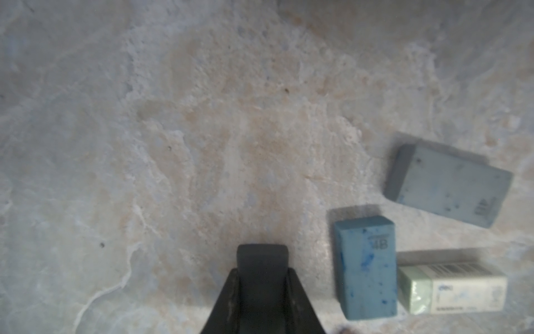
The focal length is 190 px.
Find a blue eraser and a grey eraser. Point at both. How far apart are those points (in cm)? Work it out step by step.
Blue eraser: at (366, 260), depth ≈ 8.6 cm
Grey eraser: at (436, 182), depth ≈ 8.1 cm
Difference in the image plane ≈ 4.4 cm
Depth difference = 8.6 − 8.1 = 0.5 cm
Straight-line distance = √(difference in the image plane² + depth difference²) = √(4.4² + 0.5²) = 4.4 cm
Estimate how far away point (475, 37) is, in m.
0.081
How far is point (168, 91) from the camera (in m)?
0.086
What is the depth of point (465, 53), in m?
0.082
